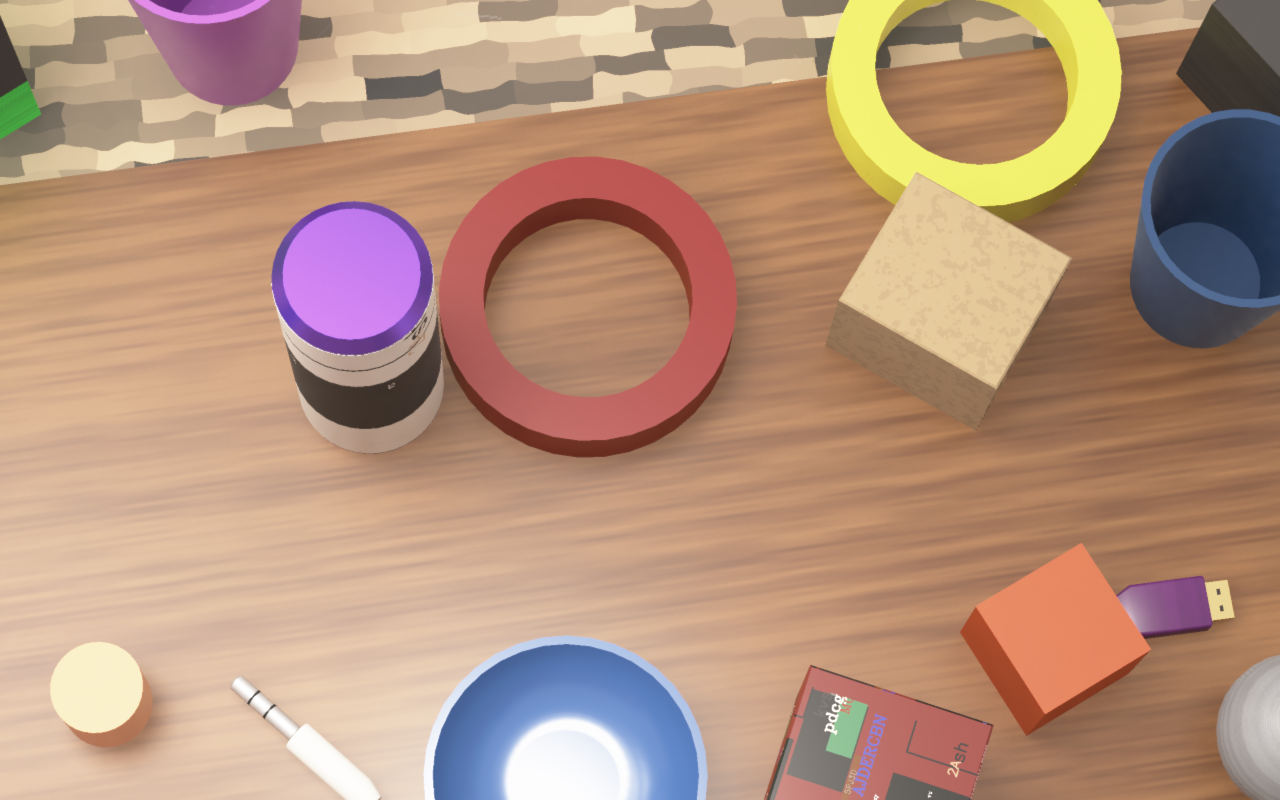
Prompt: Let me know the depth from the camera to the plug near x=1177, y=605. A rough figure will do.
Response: 116 cm

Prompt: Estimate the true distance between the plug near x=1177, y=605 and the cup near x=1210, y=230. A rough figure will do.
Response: 15 cm

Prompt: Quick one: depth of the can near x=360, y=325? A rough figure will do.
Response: 105 cm

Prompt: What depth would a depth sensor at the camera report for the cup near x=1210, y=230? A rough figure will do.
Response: 120 cm

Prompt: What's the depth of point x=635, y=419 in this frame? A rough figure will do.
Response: 116 cm

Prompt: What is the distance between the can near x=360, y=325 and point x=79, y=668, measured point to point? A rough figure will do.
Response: 17 cm

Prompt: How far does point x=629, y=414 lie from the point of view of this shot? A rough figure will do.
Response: 116 cm

